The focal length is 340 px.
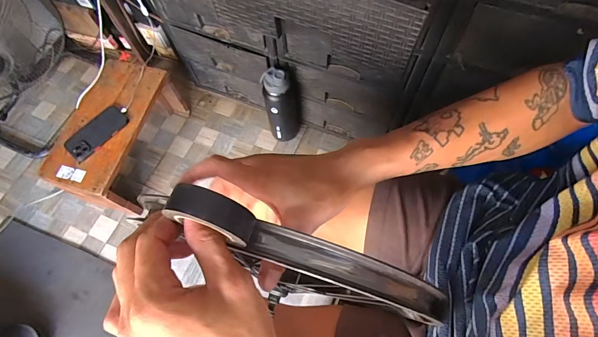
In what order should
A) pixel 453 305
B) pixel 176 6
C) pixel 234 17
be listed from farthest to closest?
pixel 176 6, pixel 234 17, pixel 453 305

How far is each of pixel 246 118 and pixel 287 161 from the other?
2.954ft

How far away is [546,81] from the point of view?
1.087ft

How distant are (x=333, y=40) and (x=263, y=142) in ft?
2.32

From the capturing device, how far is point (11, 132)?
1175mm

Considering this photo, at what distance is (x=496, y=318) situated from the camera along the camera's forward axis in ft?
1.07

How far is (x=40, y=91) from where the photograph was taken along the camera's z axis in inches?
48.26

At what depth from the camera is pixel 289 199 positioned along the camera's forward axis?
0.31 meters

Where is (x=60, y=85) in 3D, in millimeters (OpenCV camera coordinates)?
(-866, -300, 1239)

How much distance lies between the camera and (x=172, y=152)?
1140 mm

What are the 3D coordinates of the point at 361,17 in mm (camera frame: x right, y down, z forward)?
(76, -183, 415)

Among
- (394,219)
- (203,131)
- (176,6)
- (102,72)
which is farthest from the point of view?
(203,131)

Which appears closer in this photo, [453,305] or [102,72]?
[453,305]

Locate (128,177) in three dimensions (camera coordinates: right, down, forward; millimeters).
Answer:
(-554, 30, 1106)

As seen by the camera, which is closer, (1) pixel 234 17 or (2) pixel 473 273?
(2) pixel 473 273

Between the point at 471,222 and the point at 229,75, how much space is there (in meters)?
0.88

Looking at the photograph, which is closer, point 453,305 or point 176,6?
point 453,305

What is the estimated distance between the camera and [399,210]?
18.14 inches

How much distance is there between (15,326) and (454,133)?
1.16 metres

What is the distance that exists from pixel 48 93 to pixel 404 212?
1338 millimetres

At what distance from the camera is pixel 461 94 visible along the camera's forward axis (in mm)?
747

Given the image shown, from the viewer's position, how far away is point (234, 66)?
3.360 ft

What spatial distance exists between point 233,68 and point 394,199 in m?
0.76
